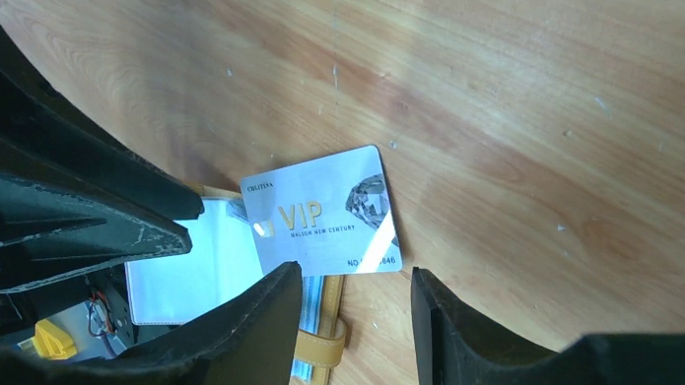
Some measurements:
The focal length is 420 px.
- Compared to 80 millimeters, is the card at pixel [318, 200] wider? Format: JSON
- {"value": false}
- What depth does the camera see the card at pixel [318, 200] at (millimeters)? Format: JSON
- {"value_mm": 194}
